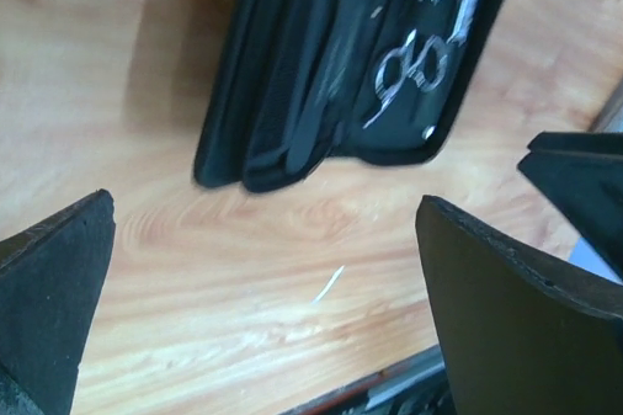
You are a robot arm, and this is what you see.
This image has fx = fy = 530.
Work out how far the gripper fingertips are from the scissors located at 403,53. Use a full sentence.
The separation between the fingertips and the scissors located at 403,53 measures 6.5 inches.
